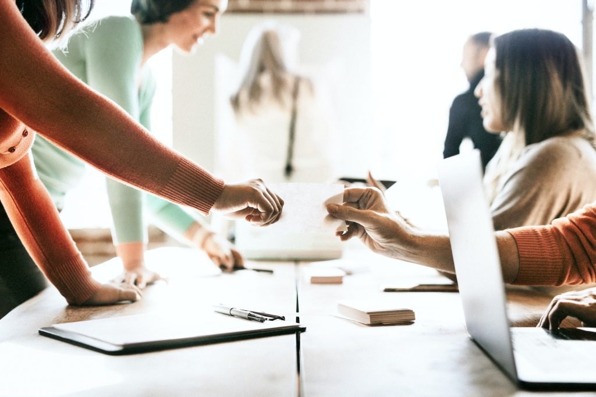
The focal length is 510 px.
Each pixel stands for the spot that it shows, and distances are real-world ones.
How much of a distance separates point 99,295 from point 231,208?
13.9 inches

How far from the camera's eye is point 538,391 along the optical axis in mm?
592

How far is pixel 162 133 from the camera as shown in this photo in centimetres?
319

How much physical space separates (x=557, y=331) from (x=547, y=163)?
844mm

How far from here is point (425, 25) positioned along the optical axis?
122 inches

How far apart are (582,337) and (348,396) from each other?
452 mm

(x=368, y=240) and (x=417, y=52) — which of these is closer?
(x=368, y=240)

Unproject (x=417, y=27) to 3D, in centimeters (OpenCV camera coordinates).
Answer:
(72, -104, 311)

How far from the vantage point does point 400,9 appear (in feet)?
10.3

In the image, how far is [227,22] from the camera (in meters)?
3.14

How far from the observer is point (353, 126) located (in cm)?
309

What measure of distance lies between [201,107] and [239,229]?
4.27 ft

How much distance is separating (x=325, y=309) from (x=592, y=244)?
55 cm

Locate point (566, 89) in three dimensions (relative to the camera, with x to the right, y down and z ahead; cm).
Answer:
(88, -36, 168)

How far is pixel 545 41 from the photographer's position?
171cm

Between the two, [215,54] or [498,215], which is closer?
[498,215]

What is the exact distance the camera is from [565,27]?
3.20 metres

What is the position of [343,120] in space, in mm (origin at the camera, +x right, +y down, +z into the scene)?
(276, -473, 3092)

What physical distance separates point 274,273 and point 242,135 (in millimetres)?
1565

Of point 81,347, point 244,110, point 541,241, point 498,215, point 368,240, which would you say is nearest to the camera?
point 81,347

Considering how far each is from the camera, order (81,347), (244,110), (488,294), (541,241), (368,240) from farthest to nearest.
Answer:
(244,110) → (368,240) → (541,241) → (81,347) → (488,294)

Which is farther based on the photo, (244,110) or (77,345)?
(244,110)

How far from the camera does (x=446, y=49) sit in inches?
120
